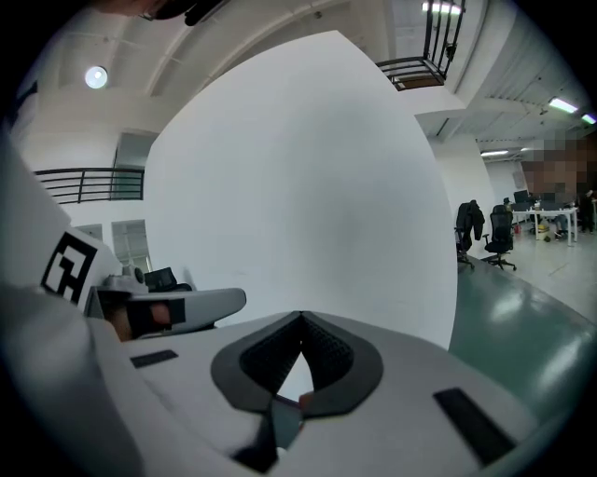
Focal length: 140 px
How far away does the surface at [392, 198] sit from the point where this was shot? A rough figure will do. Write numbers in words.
twenty-nine centimetres

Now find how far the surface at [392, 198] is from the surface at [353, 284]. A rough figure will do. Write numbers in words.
twenty-four centimetres

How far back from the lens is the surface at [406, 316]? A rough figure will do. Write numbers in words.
thirty centimetres

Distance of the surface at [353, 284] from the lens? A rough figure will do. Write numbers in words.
thirty-five centimetres

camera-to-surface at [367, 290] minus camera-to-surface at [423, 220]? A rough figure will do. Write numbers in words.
seven centimetres

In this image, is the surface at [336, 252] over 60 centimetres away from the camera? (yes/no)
no

